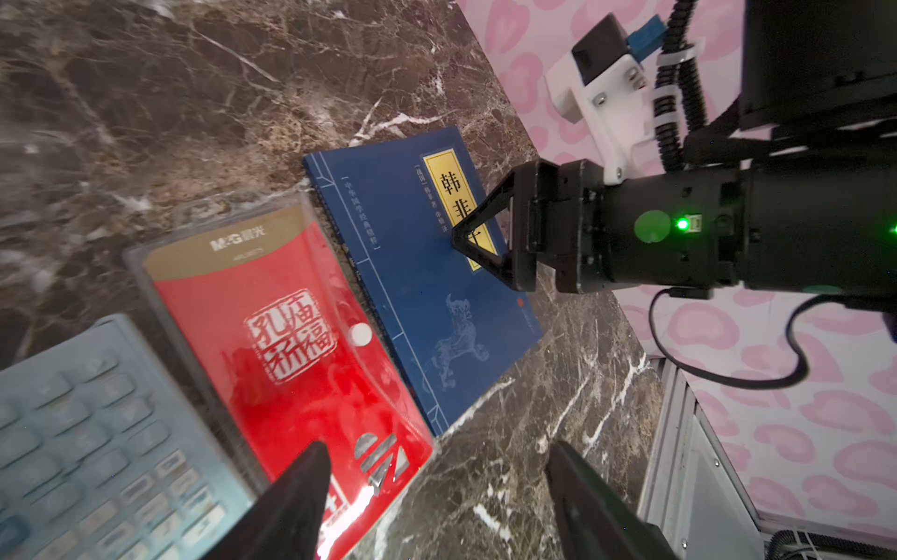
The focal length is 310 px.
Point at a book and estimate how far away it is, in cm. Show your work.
Pixel: (397, 189)
Opposite edges: (379, 143), (491, 385)
Apparent span = sqrt((491 - 379)^2 + (385 - 143)^2) = 267 px
Real span: about 18.7 cm
Depth = focal length * real span / apparent span = 310 * 18.7 / 267 = 21.7 cm
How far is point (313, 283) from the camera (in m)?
0.18
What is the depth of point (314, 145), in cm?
20.7
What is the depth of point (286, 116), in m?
0.20
